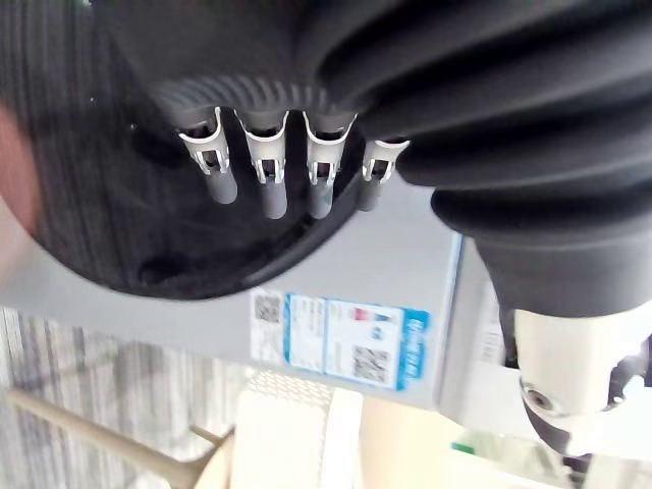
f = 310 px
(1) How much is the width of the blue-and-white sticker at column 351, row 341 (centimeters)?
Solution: roughly 6.6 centimeters
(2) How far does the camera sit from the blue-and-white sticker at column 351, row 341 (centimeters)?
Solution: It's about 25.6 centimeters away.
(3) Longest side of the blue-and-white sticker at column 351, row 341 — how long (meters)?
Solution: Probably 0.148 meters.
